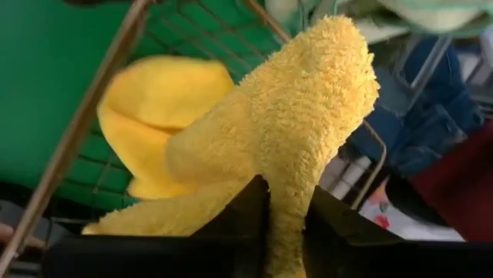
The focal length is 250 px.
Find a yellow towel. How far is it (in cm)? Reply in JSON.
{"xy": [165, 91], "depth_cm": 20.2}
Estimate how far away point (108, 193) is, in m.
0.24
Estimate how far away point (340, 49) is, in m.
0.09
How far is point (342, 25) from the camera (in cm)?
9.1
